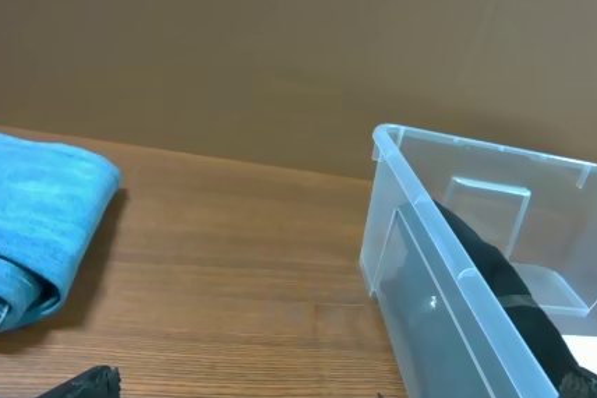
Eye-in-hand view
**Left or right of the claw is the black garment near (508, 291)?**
Right.

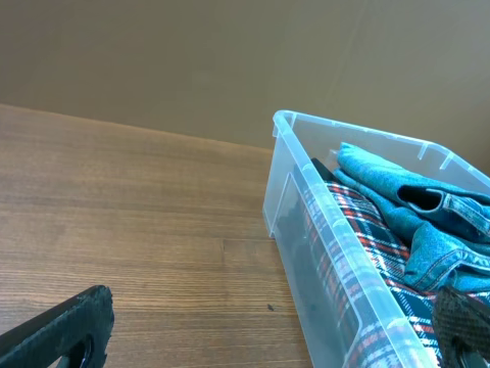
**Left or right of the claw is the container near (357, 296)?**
Right.

